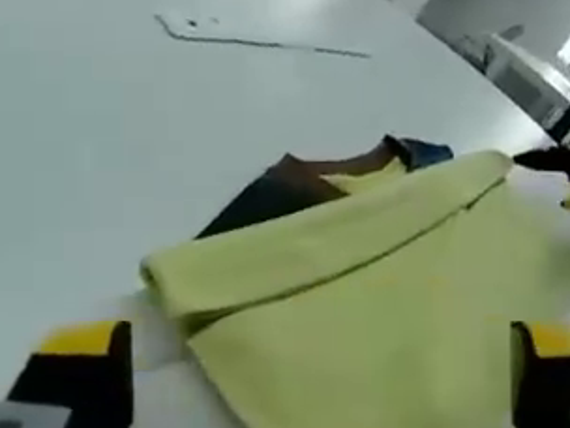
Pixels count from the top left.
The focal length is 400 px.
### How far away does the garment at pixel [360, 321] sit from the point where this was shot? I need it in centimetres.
approx. 19.4 cm

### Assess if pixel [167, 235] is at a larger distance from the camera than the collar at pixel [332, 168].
no

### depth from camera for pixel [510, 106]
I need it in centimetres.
approx. 70.1 cm

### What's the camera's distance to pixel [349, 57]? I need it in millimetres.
approx. 461 mm

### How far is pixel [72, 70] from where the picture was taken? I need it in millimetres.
approx. 236 mm

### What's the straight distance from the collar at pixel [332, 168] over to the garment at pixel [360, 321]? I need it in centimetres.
approx. 11.8 cm

